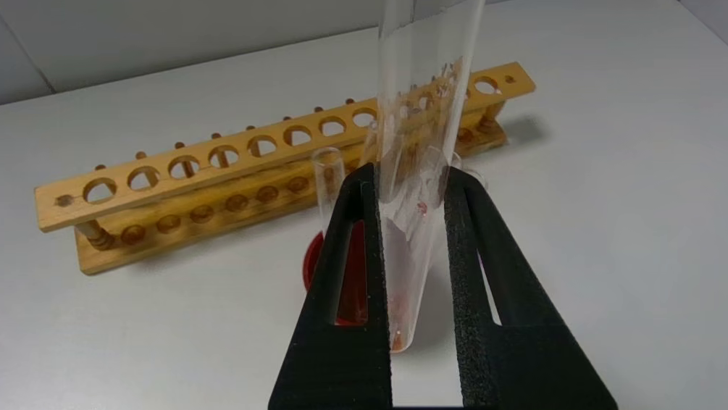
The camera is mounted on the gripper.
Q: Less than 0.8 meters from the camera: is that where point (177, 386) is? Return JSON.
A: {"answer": true}
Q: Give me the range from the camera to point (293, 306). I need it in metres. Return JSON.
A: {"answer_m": 0.388}
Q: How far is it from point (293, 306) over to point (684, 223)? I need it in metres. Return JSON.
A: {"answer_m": 0.388}
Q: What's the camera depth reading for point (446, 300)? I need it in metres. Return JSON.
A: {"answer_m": 0.400}
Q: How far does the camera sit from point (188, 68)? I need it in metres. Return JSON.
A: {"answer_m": 0.514}
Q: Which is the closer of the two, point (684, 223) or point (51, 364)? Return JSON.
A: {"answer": "point (51, 364)"}
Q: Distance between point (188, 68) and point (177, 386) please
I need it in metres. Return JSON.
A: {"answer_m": 0.333}
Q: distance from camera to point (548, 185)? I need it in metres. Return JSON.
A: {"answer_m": 0.469}
